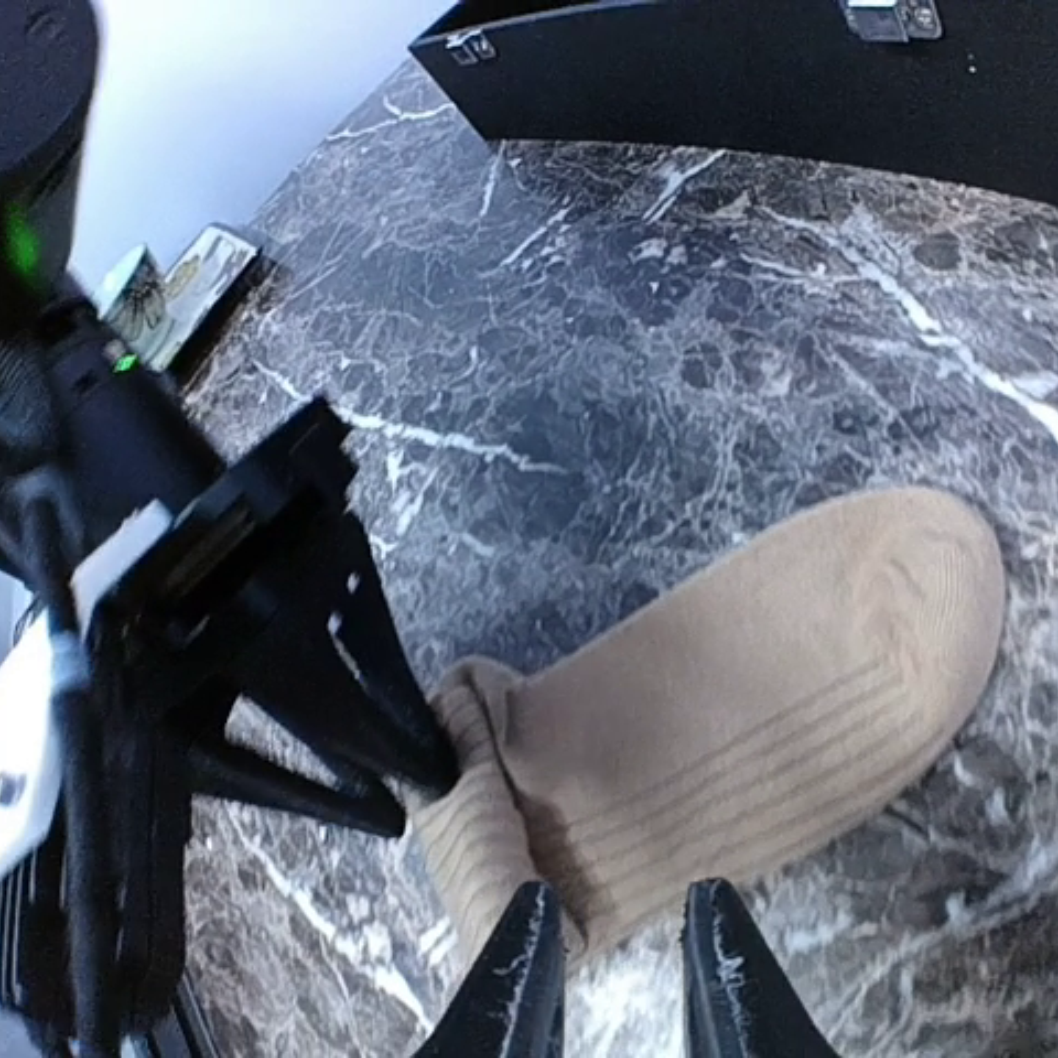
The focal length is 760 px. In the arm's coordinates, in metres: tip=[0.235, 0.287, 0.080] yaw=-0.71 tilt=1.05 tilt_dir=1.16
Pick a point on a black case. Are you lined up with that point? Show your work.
Black case: pixel (1034, 98)
Spot straight below the gripper: (777, 916)
Offset right in the picture ≈ 0.113 m
Offset up in the picture ≈ 0.183 m
Picture right, in the arm's axes = (cos(yaw), sin(yaw)) = (cos(-0.71), sin(-0.71)) = (0.758, -0.652)
Picture up, in the arm's axes = (-sin(yaw), cos(yaw)) = (0.652, 0.758)
Move = offset right × picture right + offset up × picture up = 0.113 × (0.758, -0.652) + 0.183 × (0.652, 0.758) = (0.205, 0.065) m
New position = tip + move = (0.235, 0.287) + (0.205, 0.065) = (0.440, 0.352) m
Length of the move = √(0.205² + 0.065²) = 0.215 m
Lined up (within 0.02 m)? 0.215 ≥ 0.02, so no
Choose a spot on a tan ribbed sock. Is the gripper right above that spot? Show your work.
Tan ribbed sock: pixel (757, 710)
Spot straight below the gripper: (777, 916)
Offset right in the picture ≈ 0.000 m
Offset up in the picture ≈ 0.048 m
Picture right, in the arm's axes = (cos(yaw), sin(yaw)) = (cos(-0.71), sin(-0.71)) = (0.758, -0.652)
Picture up, in the arm's axes = (-sin(yaw), cos(yaw)) = (0.652, 0.758)
Move = offset right × picture right + offset up × picture up = 0.000 × (0.758, -0.652) + 0.048 × (0.652, 0.758) = (0.031, 0.036) m
New position = tip + move = (0.235, 0.287) + (0.031, 0.036) = (0.266, 0.323) m
Length of the move = √(0.031² + 0.036²) = 0.048 m
Lined up (within 0.02 m)? 0.048 ≥ 0.02, so no
